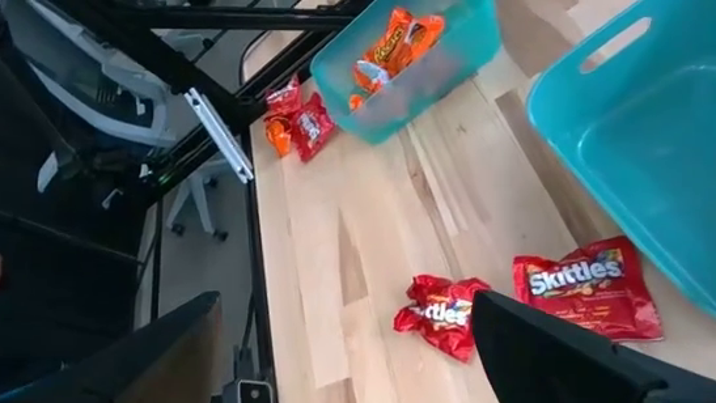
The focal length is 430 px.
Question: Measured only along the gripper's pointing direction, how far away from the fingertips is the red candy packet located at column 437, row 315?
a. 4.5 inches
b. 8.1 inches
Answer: b.

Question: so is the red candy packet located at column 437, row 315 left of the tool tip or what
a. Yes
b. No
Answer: b.

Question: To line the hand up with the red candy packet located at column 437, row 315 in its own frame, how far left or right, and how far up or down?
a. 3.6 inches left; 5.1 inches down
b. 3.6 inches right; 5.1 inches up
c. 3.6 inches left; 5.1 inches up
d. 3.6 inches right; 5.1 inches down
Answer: d.

